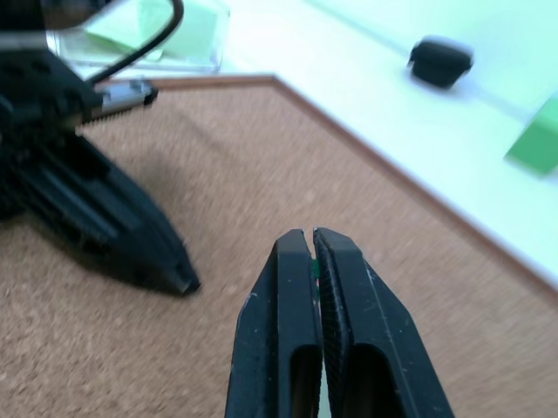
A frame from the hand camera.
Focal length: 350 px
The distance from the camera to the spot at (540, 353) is 167 millimetres.
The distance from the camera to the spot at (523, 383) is 151 millimetres.
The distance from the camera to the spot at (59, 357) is 108 millimetres.
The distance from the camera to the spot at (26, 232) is 138 millimetres.
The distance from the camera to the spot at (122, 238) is 120 millimetres.
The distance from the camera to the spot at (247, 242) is 167 millimetres.
